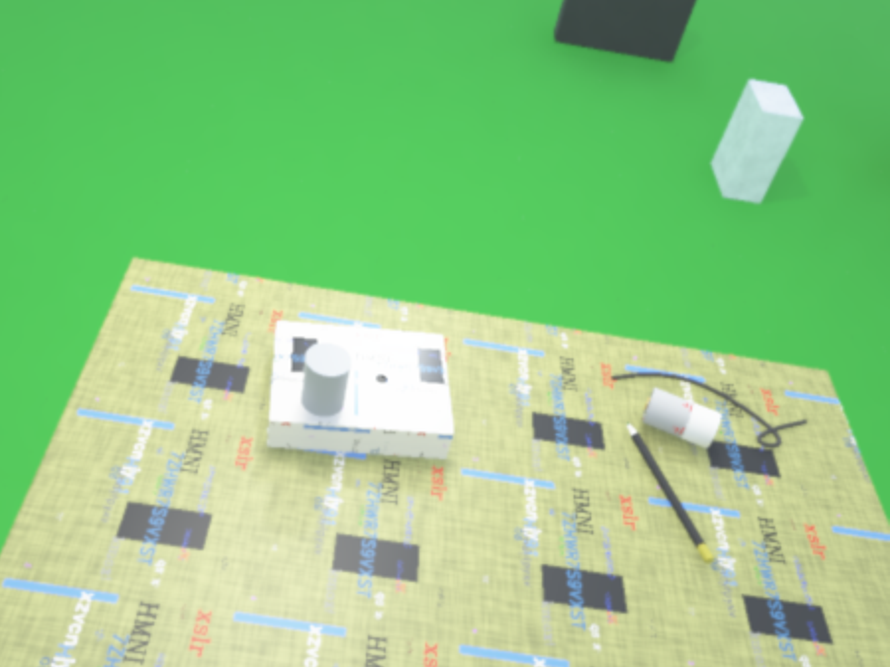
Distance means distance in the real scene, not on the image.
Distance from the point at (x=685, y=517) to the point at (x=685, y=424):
9 cm
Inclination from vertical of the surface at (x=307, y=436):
0°
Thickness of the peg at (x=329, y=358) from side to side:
4 cm
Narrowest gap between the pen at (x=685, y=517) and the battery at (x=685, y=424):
1 cm
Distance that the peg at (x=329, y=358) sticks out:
5 cm
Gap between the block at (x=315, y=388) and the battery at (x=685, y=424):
18 cm
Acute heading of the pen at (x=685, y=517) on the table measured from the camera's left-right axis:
71°
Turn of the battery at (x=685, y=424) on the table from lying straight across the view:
21°
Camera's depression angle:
42°
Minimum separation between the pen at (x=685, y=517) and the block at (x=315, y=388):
17 cm
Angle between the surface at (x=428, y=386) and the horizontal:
0°
